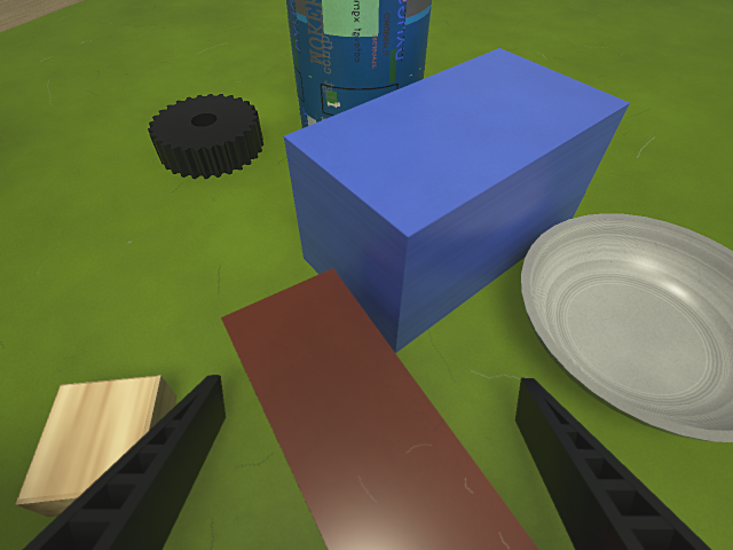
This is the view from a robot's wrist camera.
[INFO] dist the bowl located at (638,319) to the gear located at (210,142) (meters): 0.197
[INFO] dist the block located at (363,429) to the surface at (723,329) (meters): 0.133
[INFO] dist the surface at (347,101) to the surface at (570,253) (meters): 0.106
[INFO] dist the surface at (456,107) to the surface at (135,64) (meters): 0.256
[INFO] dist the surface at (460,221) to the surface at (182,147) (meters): 0.147
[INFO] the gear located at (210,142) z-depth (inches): 8.1
